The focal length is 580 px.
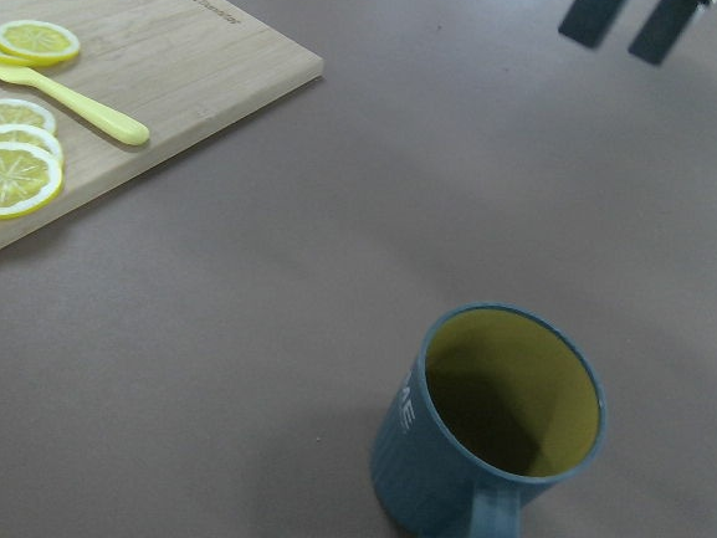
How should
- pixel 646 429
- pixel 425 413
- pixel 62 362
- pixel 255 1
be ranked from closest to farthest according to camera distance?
pixel 425 413
pixel 62 362
pixel 646 429
pixel 255 1

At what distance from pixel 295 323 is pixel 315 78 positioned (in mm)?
273

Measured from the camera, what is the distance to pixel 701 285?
0.462 metres

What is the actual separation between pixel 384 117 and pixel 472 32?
231mm

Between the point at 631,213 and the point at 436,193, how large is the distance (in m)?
0.182

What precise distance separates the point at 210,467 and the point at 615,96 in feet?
1.922

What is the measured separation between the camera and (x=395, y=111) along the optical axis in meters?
0.523

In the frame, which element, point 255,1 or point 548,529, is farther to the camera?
point 255,1

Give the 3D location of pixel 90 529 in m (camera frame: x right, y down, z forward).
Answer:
(-0.118, 0.115, 0.255)

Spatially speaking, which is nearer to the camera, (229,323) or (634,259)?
(229,323)

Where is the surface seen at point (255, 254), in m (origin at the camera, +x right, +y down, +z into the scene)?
(-0.068, -0.010, 0.378)

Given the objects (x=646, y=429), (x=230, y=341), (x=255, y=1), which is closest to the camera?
(x=230, y=341)

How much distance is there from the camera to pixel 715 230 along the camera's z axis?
1.698 feet

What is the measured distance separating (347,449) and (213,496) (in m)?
0.071

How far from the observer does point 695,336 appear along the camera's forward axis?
42.3 cm

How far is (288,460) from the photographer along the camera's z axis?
29.6 centimetres

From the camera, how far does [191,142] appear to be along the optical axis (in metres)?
0.429

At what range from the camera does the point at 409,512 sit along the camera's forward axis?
0.891ft

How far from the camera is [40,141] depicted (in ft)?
1.196

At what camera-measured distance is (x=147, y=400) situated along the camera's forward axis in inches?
11.77

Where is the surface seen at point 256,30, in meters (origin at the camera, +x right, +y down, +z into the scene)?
(-0.093, -0.218, 0.526)

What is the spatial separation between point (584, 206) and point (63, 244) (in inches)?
15.79

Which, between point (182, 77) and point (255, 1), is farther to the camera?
point (255, 1)
